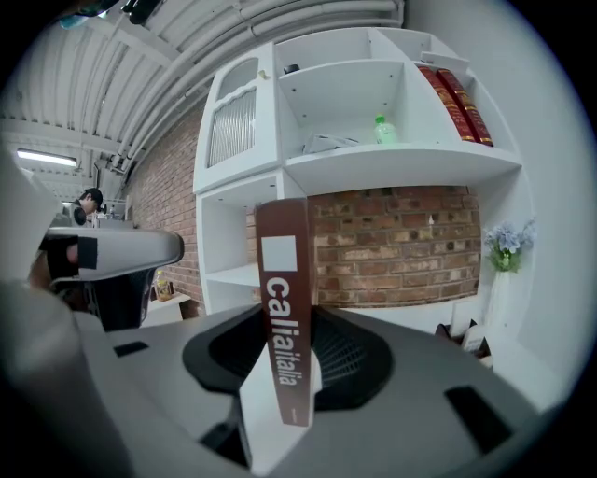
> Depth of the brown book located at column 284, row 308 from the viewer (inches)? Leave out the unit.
3.4
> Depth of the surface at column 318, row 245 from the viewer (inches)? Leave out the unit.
22.2
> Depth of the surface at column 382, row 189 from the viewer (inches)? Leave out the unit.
18.5
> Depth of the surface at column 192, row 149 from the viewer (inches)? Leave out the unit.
33.9
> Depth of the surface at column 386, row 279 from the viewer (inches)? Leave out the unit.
18.6
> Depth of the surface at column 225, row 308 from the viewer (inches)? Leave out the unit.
16.9
